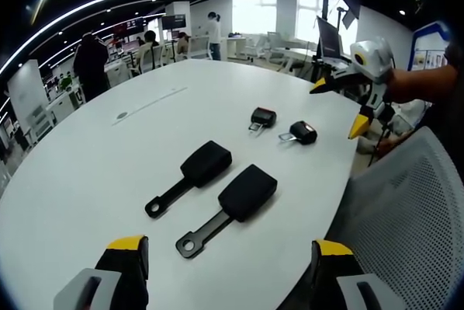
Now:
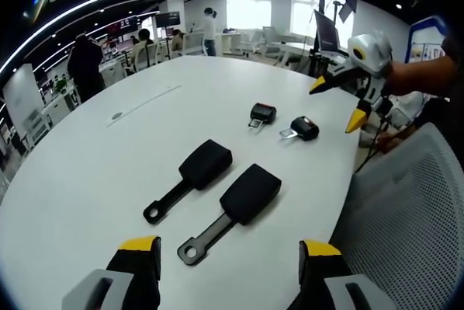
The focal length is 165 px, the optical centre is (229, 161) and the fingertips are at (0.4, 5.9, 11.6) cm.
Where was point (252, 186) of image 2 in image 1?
[249, 186]
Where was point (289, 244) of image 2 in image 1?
[283, 242]
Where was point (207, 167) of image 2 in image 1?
[207, 166]
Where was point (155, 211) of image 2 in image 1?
[156, 206]
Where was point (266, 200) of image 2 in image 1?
[262, 198]
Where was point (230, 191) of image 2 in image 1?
[227, 189]
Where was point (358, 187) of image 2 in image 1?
[353, 190]
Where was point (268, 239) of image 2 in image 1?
[263, 236]
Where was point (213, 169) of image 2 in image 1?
[213, 169]
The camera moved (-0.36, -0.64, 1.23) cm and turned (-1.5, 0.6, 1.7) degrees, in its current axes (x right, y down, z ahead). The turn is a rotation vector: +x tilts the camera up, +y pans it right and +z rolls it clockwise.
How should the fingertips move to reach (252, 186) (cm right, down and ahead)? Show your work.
Same point in image 1: (249, 186)
Lens distortion: small
Without the rotation = (249, 186) rotated by (1.5, -0.6, -1.7) degrees = (248, 181)
Disparity in y = 181 - 186 = -5 px, too small to triangulate
Depth: about 20.6 cm
Right of the camera: about 2.9 cm
Down from the camera: about 3.3 cm
From the fingertips = (right, down, depth) - fingertips = (2.9, 3.3, 20.6) - (0.4, 5.9, 11.6) = (2.5, -2.6, 9.0) cm
Between the fingers? no
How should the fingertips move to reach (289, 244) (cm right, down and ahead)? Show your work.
Same point in image 1: (283, 242)
Lens distortion: too large to triangulate
Depth: about 17.8 cm
Right of the camera: about 7.5 cm
Down from the camera: about 10.4 cm
From the fingertips = (right, down, depth) - fingertips = (7.5, 10.4, 17.8) - (0.4, 5.9, 11.6) = (7.1, 4.5, 6.2) cm
Between the fingers? no
